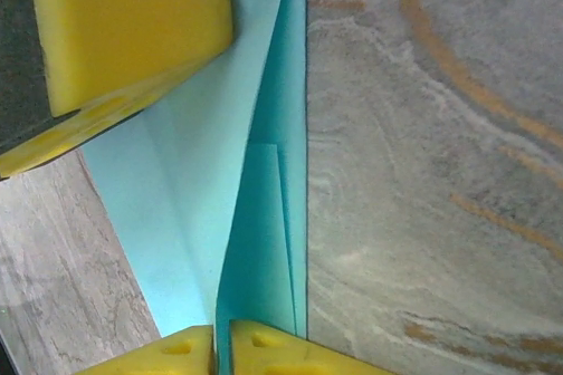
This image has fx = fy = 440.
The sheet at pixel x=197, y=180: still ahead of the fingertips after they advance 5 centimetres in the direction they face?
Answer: no
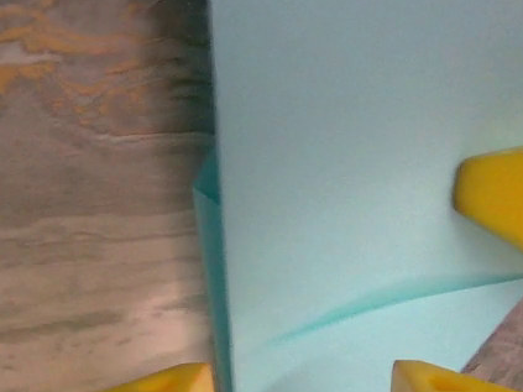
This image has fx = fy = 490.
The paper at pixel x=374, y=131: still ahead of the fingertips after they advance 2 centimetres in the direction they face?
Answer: yes
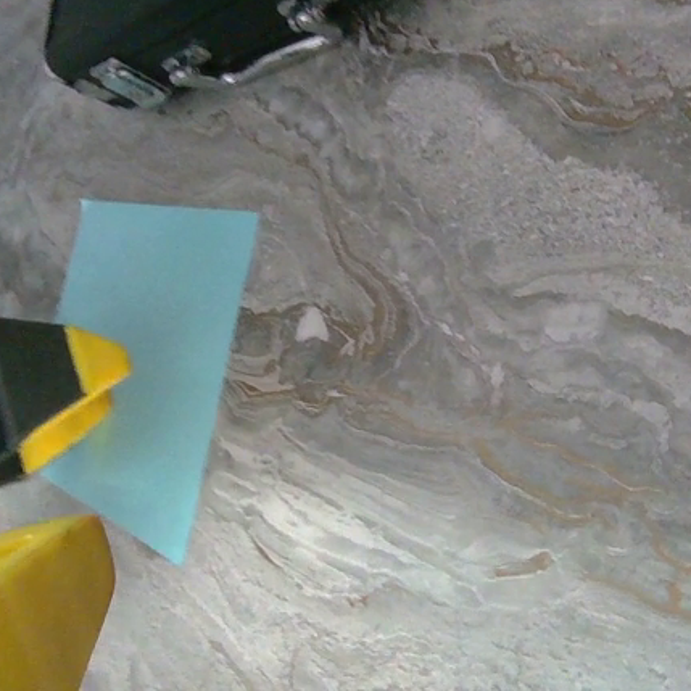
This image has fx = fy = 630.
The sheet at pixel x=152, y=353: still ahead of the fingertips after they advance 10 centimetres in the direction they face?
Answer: yes
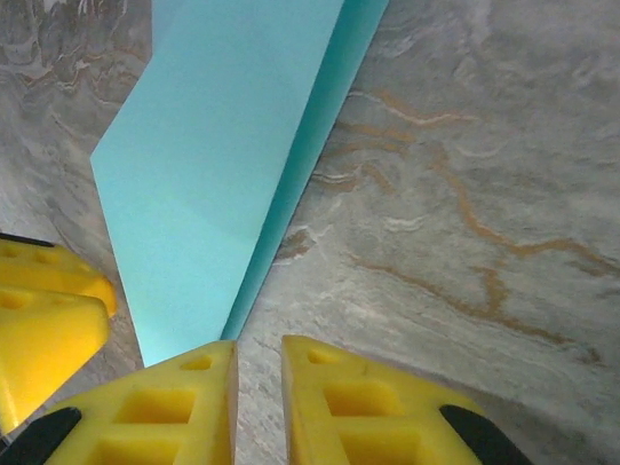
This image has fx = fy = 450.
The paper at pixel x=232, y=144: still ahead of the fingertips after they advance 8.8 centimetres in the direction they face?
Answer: no
